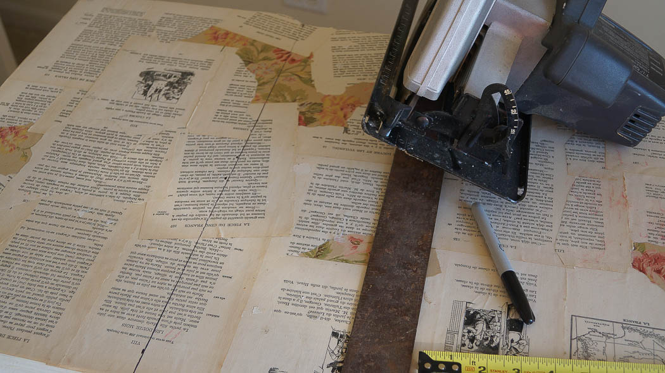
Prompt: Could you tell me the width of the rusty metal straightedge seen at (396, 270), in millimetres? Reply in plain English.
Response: The width across the rusty metal straightedge seen at (396, 270) works out to 46 millimetres.

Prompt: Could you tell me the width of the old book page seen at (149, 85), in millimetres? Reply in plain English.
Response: The width across the old book page seen at (149, 85) works out to 98 millimetres.

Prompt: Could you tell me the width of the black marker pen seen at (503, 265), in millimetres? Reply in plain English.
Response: The width across the black marker pen seen at (503, 265) works out to 11 millimetres.

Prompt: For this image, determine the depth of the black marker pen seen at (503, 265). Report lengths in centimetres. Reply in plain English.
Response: The distance between the lens and the black marker pen seen at (503, 265) is 61.4 centimetres.

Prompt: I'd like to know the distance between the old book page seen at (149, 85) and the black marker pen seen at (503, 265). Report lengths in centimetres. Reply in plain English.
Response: Going straight from the old book page seen at (149, 85) to the black marker pen seen at (503, 265) covers 39.0 centimetres.

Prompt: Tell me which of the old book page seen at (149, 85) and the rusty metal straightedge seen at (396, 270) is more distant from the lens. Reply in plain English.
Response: For the old book page seen at (149, 85) versus the rusty metal straightedge seen at (396, 270), the deeper object is the old book page.

